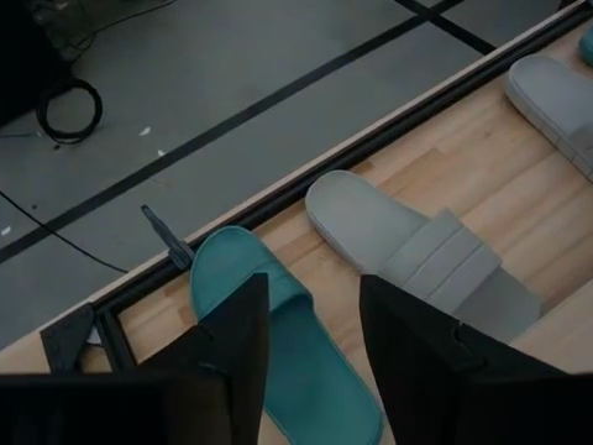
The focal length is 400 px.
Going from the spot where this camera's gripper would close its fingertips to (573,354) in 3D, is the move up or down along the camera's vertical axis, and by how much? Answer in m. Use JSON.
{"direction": "down", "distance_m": 0.056}

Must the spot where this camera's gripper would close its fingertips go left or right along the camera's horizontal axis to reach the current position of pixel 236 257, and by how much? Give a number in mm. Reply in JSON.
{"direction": "left", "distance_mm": 68}

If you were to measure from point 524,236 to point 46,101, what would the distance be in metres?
1.96

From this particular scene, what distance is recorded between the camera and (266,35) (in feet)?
6.83

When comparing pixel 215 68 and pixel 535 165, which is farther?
pixel 215 68

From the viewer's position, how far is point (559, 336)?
0.24 metres

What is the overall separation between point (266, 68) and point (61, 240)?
3.942 feet

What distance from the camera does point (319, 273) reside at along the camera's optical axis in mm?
442

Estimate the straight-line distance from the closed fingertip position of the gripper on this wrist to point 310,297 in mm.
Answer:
275

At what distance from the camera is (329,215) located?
0.45m

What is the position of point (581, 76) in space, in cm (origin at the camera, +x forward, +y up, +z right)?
(51.5, 18.4, 35.7)

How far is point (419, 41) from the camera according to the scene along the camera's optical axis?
191.6 cm

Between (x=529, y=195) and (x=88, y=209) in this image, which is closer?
(x=529, y=195)

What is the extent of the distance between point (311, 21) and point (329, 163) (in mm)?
1865

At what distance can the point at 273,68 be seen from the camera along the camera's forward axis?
76.16 inches

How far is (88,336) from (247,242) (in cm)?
19.6

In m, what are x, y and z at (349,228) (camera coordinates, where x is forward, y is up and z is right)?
(0.438, -0.006, 0.056)

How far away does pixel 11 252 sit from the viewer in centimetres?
153.6

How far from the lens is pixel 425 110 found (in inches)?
20.97

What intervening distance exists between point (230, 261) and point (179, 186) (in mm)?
1279

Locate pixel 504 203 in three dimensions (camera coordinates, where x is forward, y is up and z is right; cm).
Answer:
(46.1, 2.1, 23.5)

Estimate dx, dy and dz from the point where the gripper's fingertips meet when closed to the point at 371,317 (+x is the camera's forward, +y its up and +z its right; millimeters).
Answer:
(-12, -2, 13)

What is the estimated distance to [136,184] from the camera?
1.64 m

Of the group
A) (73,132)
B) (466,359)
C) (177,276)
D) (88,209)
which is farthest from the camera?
(73,132)

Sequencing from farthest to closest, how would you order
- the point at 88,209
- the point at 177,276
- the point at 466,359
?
the point at 88,209, the point at 177,276, the point at 466,359

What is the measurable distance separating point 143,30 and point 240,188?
131.9cm

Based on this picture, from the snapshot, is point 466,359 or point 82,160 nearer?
point 466,359
